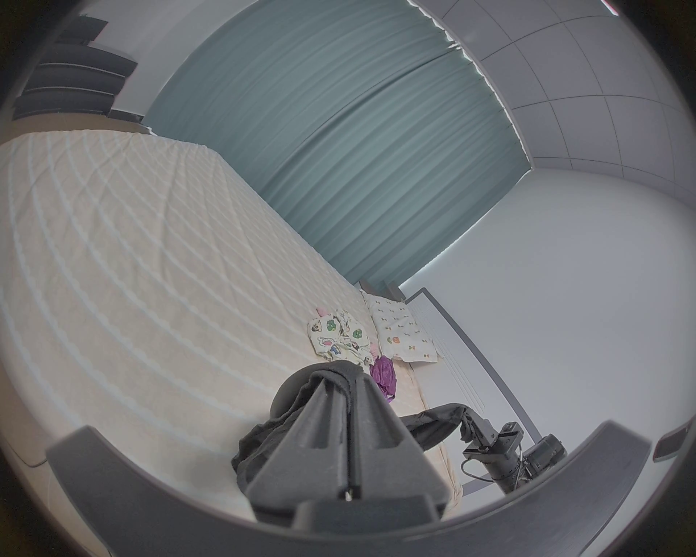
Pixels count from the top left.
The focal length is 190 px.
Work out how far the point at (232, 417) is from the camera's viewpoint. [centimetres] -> Somewhere near 25.5 cm.
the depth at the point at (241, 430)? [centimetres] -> Maybe 24.8 cm.
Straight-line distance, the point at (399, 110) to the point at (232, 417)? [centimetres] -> Around 206.8 cm.
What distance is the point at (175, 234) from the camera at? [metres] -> Close to 0.392 m.
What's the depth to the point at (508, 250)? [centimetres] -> Around 121.9 cm.
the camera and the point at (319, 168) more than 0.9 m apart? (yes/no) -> yes
